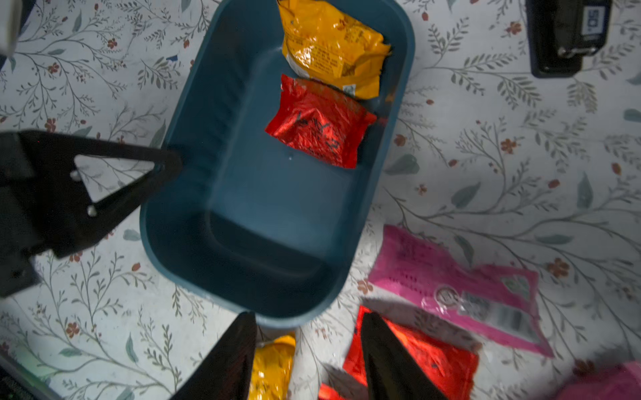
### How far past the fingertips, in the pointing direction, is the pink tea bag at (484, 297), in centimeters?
4.6

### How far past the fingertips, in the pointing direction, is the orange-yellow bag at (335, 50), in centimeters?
15.8

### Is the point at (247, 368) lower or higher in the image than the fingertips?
Lower.

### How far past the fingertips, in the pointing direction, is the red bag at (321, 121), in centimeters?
13.0

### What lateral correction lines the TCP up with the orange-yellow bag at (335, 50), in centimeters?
right: 1.8

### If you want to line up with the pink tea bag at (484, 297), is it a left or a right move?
right

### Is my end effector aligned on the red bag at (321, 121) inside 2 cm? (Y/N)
N.

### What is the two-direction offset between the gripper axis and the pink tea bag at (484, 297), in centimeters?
right: 11.7; down: 3.8

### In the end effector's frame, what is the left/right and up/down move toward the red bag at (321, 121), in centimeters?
right: 0.7; up: 5.6

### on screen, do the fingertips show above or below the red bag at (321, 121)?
Below.

